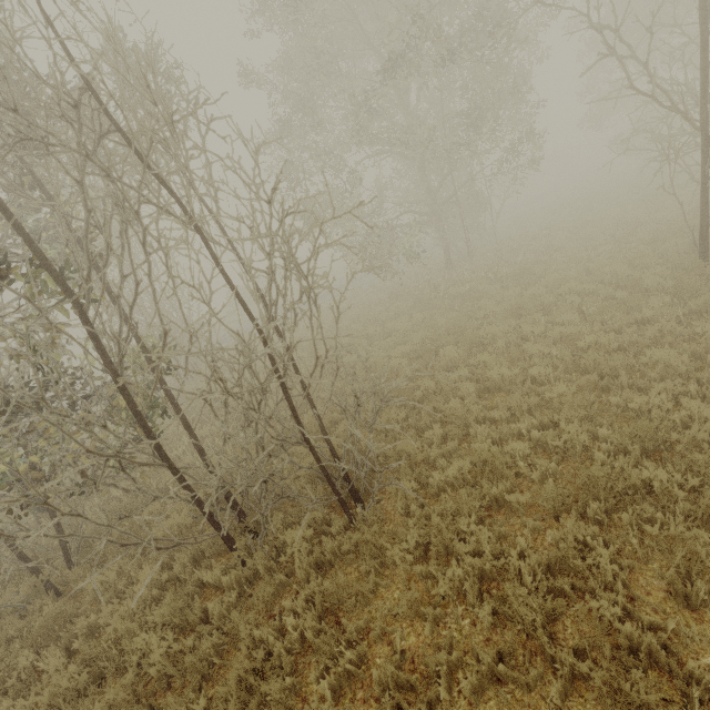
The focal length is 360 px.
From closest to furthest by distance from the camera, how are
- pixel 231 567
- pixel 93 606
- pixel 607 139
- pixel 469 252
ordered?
pixel 231 567 < pixel 93 606 < pixel 469 252 < pixel 607 139

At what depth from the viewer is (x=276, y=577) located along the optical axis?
17.1 feet

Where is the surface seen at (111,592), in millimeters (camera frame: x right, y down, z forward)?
(-4260, 4163, 6211)

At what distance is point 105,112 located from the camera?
3996mm

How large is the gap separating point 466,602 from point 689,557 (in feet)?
7.50

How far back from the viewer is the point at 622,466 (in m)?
4.71

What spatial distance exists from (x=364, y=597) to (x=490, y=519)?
1973 mm

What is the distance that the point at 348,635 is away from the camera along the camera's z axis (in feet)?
13.8

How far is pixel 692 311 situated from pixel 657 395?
140 inches

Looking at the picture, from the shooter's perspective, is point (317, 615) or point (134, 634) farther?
point (134, 634)

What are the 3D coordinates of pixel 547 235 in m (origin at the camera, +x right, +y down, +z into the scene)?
(8.79, -5.45, 16.22)

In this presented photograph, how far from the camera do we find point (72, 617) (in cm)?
613

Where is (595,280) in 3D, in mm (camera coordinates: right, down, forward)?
(7056, -2200, 10430)

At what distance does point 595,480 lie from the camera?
4.45 meters

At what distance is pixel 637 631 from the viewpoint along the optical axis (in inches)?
124

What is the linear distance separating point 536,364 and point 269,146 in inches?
585

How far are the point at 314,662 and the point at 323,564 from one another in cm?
120

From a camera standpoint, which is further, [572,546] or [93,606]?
[93,606]

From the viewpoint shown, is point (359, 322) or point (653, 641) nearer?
point (653, 641)

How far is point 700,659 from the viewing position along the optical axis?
10.2ft

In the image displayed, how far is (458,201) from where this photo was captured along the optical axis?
17.1 metres

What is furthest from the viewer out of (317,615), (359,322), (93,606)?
(359,322)

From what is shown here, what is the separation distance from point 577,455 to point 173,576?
677 centimetres
